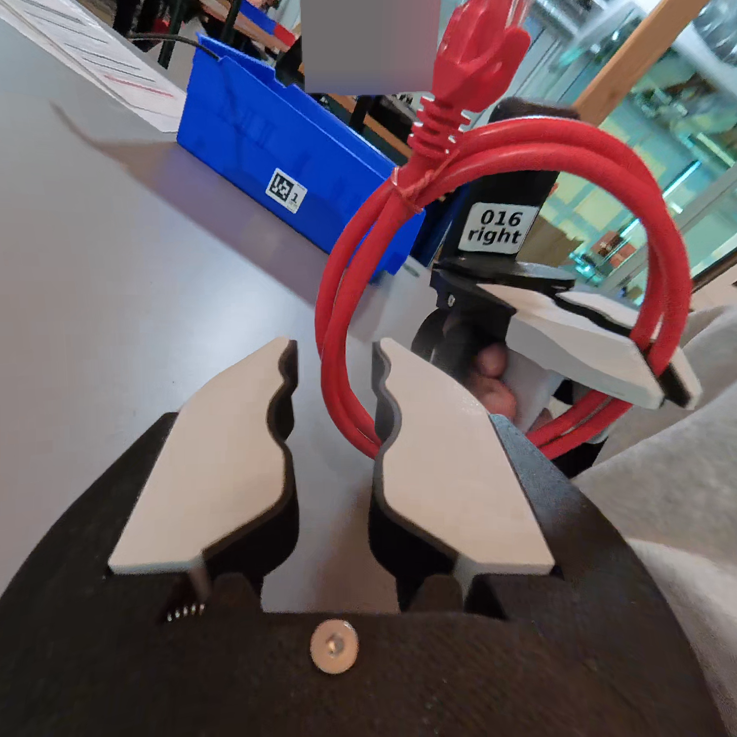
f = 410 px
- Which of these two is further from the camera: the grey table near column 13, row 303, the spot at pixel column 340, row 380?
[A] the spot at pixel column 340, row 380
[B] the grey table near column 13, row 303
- B
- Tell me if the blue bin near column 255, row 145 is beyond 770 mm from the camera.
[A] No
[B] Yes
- A
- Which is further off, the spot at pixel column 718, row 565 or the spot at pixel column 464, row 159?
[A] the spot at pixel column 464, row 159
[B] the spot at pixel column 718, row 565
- B
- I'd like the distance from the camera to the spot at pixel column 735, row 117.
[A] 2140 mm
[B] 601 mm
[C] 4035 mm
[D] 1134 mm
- C
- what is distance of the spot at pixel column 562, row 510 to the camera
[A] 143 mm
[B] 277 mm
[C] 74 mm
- C
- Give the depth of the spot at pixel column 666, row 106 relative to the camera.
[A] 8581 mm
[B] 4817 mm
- B
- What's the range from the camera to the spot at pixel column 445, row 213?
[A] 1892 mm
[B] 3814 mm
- A
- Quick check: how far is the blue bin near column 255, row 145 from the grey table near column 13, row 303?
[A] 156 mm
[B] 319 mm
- B
